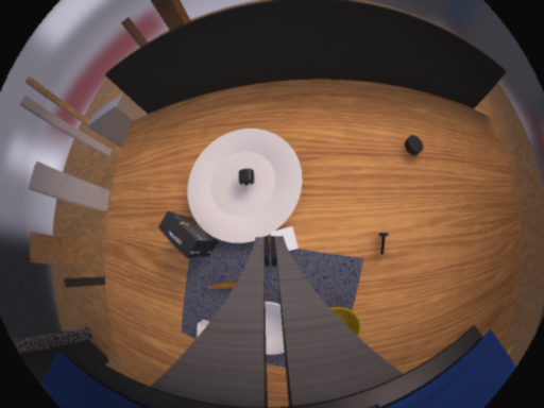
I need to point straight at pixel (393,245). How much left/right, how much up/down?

Right: 246 millimetres, down: 130 millimetres.

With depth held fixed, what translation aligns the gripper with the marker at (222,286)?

Left: 89 millimetres, down: 210 millimetres.

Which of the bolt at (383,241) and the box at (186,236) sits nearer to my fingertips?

The box.

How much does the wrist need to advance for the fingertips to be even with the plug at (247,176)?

256 millimetres.

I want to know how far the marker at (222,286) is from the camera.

321 millimetres.

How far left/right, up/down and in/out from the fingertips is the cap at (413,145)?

Right: 330 millimetres, up: 67 millimetres, forward: 242 millimetres.

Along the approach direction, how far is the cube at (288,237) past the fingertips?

174 millimetres.

